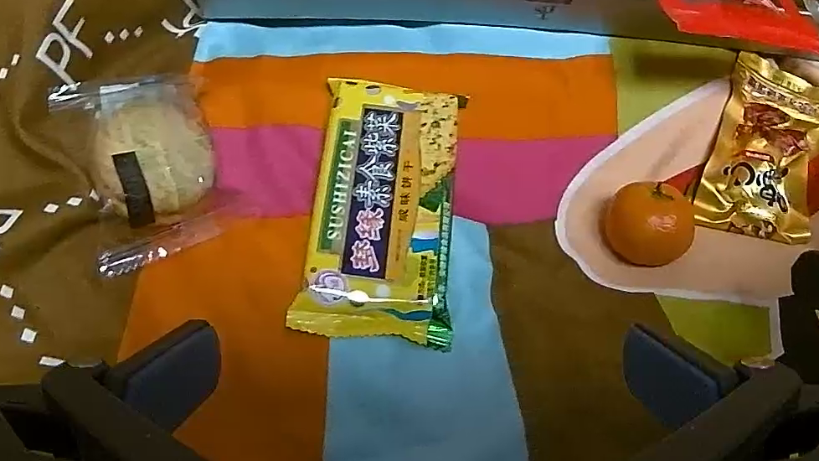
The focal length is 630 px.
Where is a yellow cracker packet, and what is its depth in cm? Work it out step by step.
Pixel: (379, 242)
Opposite edges: (314, 204), (451, 220)
Size in the image = √((451 - 314)² + (220 - 204)²) = 138 px
Actual size ≈ 5.1 cm
Depth = focal length × actual size / size in the image = 630 × 5.1 / 138 = 23.3 cm
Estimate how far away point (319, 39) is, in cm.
28.6
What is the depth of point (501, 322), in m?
0.223
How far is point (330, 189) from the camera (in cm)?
23.2
